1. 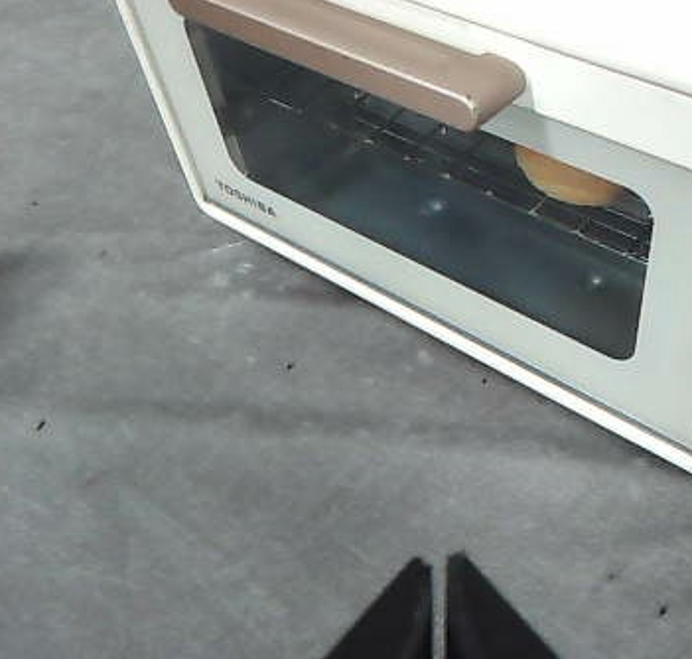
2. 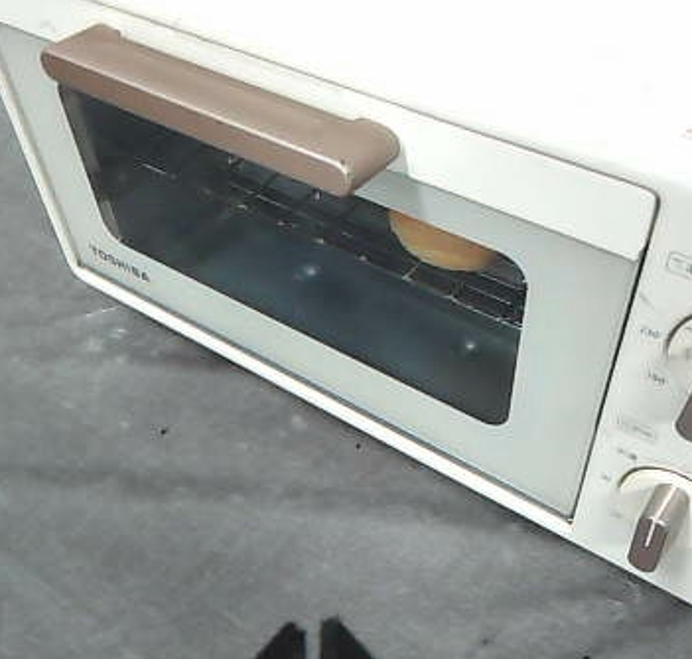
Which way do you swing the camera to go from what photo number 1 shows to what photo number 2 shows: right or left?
Right
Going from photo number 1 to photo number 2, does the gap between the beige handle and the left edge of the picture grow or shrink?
Shrink
